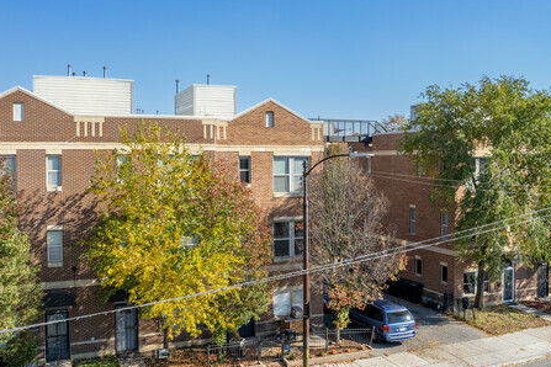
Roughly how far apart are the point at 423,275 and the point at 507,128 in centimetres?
1015

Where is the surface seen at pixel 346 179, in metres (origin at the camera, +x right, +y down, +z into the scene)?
(3.39, -0.20, 23.71)

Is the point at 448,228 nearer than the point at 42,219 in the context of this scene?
No

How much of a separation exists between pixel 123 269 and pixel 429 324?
1615cm

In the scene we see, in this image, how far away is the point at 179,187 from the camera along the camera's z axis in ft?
60.4

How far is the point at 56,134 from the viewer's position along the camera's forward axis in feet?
66.1

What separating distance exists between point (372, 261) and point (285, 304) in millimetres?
5127

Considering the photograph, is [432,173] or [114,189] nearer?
[114,189]

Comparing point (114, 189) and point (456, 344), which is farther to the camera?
point (456, 344)

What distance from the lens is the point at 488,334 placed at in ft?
77.8

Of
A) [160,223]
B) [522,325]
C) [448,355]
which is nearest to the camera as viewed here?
[160,223]

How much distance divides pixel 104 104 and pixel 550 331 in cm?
2408

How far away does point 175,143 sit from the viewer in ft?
60.8

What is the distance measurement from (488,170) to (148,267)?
16.5 m

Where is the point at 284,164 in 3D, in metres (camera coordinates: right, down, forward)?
(0.40, -0.94, 24.22)

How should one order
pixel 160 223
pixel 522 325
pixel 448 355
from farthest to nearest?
pixel 522 325 → pixel 448 355 → pixel 160 223

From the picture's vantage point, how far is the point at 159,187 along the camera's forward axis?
1808cm

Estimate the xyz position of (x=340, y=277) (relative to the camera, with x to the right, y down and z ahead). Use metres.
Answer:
(2.72, 3.96, 20.71)

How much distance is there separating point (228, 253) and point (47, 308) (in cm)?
774

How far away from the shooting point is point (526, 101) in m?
23.9

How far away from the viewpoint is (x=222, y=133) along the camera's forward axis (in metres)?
22.7

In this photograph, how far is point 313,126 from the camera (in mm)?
24856

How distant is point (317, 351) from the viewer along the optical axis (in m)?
20.9
